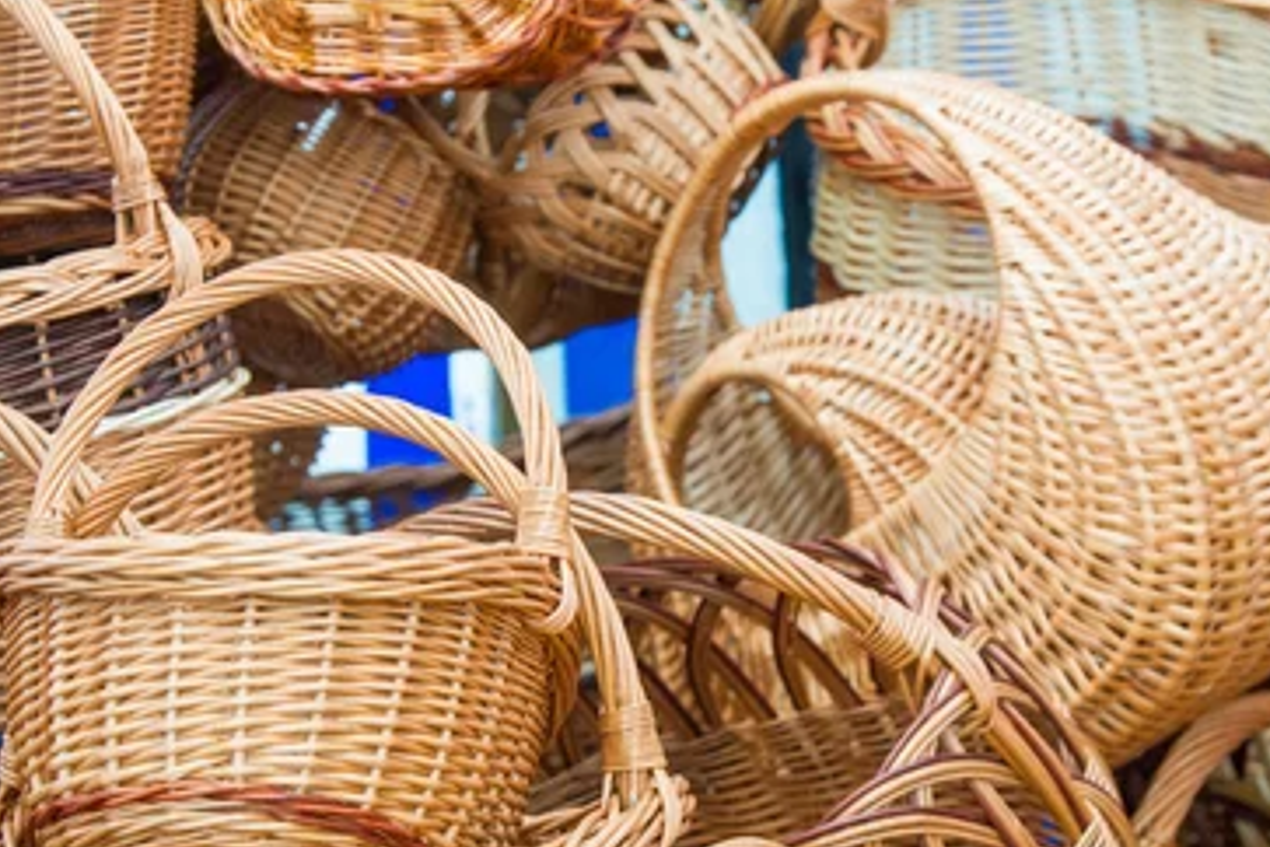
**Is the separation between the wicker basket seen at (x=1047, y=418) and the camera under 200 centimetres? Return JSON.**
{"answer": false}

